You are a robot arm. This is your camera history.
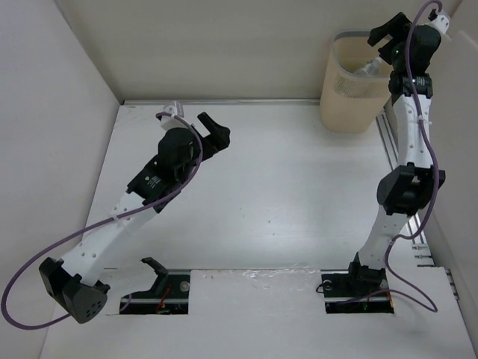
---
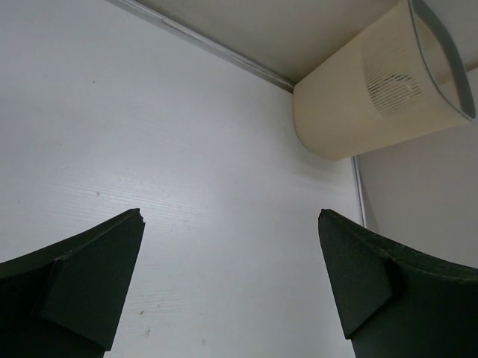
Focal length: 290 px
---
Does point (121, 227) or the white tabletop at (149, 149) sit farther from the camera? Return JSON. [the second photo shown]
{"result": "white tabletop at (149, 149)"}
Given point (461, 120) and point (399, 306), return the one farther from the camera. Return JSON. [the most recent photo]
{"result": "point (461, 120)"}
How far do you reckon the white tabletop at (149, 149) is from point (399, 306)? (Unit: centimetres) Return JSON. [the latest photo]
{"result_cm": 44.1}
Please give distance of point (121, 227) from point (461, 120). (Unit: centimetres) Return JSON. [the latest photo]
{"result_cm": 63.2}
